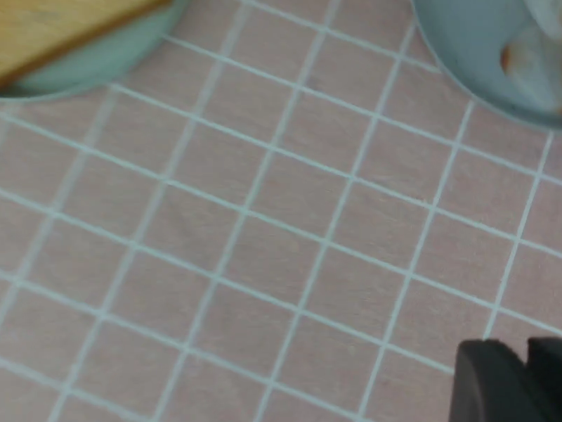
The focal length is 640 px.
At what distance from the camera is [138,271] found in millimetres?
340

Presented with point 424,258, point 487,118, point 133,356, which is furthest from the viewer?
point 487,118

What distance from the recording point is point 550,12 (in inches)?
14.95

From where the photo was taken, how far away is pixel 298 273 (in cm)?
34.4

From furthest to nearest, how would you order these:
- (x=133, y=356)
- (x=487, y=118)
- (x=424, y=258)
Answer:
(x=487, y=118) > (x=424, y=258) > (x=133, y=356)

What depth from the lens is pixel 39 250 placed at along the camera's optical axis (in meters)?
0.34

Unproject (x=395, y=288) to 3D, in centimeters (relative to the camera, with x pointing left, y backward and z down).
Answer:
(-6.2, -34.4, 4.2)

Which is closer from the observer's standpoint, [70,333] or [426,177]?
[70,333]

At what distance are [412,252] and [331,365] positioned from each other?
0.08 metres

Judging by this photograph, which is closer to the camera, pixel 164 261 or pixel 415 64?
pixel 164 261

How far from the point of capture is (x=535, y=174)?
366mm

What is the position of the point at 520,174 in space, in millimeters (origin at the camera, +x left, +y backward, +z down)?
(-135, -365, -20)

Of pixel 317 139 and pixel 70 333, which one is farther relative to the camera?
pixel 317 139

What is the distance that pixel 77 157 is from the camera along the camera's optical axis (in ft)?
1.17

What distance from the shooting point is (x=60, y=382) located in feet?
1.06

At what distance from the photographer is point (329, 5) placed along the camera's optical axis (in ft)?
1.28

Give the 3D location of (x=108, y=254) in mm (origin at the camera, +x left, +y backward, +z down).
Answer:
(94, -342, 23)

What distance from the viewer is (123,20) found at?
1.198 ft

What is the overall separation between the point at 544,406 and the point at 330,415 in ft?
0.80

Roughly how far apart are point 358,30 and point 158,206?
159 mm

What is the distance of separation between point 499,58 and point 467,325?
0.16m

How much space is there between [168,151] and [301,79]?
0.09 m

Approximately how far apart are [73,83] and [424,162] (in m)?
0.20
